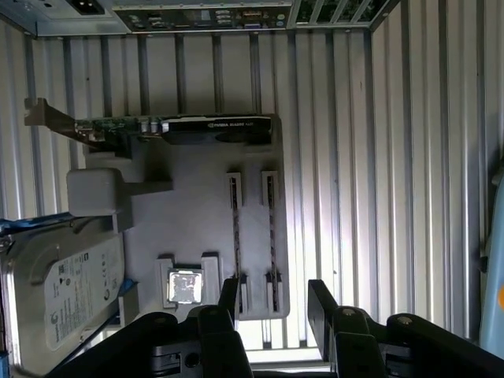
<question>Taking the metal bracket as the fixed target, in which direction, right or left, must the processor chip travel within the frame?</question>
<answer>left</answer>
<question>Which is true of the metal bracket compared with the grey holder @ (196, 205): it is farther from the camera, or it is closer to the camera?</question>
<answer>closer</answer>
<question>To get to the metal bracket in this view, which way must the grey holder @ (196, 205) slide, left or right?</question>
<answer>left</answer>
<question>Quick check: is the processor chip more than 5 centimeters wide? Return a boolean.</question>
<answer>False</answer>
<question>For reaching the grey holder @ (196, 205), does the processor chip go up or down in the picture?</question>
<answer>up</answer>
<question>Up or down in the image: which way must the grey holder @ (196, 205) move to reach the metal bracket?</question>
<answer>up</answer>
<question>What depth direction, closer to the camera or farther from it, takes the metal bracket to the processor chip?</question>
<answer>farther</answer>
